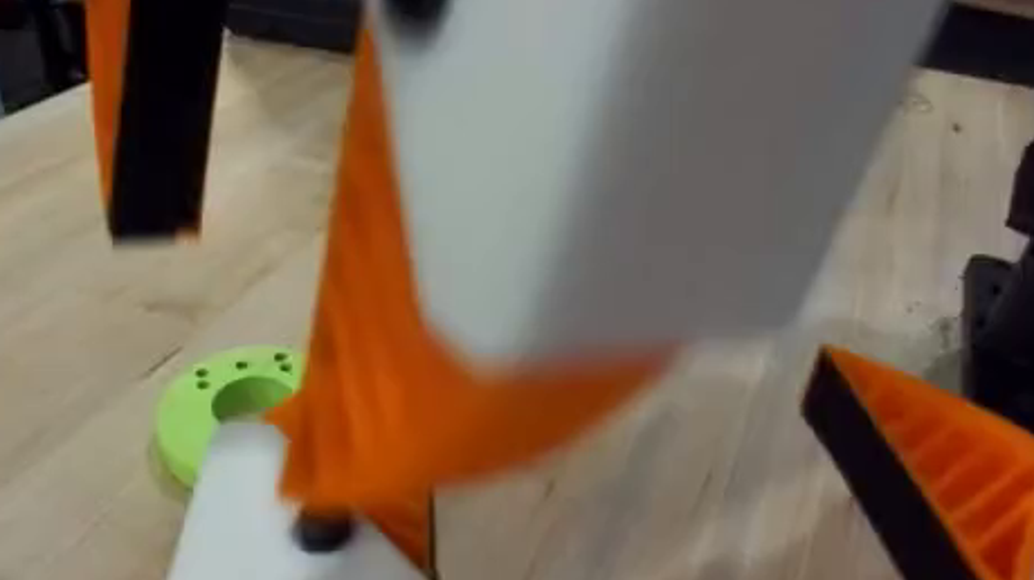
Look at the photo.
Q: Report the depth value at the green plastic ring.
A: 395 millimetres
